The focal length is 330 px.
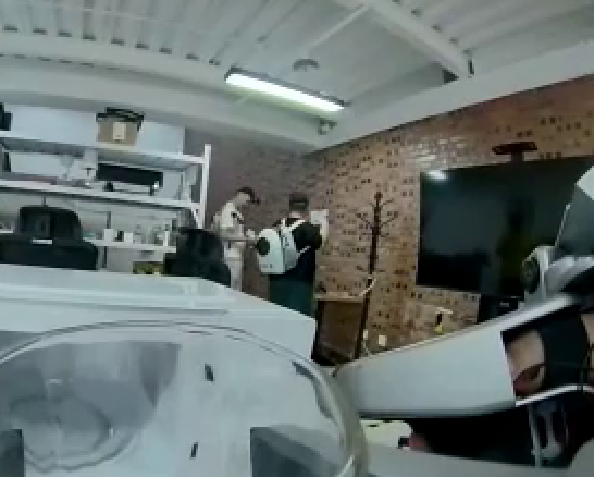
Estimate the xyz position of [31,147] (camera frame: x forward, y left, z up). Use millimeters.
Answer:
(2199, 2218, 899)

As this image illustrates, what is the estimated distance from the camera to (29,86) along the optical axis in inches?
93.22

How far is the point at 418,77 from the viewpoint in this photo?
3.385 m

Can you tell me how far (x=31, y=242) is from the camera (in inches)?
42.35

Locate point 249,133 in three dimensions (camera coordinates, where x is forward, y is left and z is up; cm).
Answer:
(407.2, 53.0, 129.3)

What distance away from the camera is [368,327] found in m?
3.506

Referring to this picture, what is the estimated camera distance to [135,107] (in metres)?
3.104

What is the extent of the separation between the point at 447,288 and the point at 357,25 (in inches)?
81.66

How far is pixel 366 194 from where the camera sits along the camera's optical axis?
3831mm

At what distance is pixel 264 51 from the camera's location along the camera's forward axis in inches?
118.77

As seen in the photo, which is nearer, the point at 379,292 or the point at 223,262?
the point at 223,262

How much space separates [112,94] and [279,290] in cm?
262.8

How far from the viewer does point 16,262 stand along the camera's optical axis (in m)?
1.039

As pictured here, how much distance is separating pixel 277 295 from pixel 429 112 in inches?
89.33

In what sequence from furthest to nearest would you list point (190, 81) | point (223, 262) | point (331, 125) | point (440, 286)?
point (331, 125)
point (190, 81)
point (440, 286)
point (223, 262)

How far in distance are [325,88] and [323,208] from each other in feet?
4.598

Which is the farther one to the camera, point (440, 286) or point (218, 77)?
point (218, 77)

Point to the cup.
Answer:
[140, 475]
